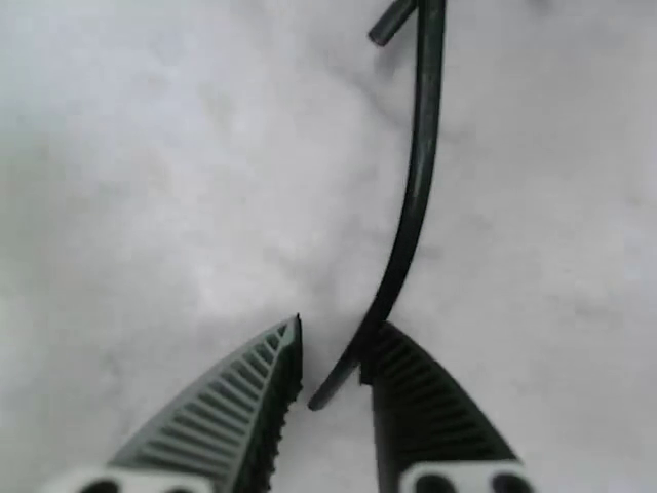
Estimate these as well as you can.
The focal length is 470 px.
Q1. From where this photo was taken, how far away is the point at (335, 415)? Report lengths in cm.
A1. 12.8 cm

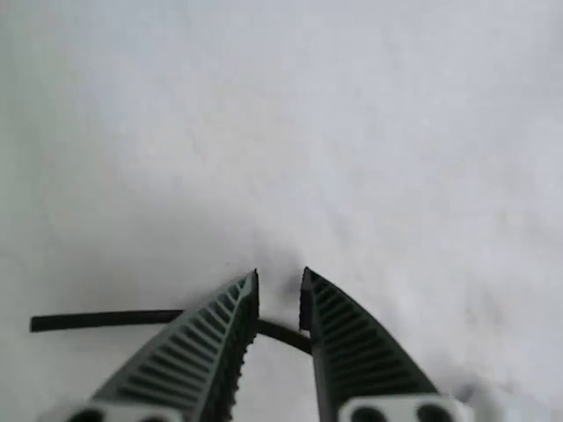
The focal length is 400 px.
Q2. From where this photo was taken, how far away is the point at (68, 349)? Report lengths in cm.
A2. 13.9 cm

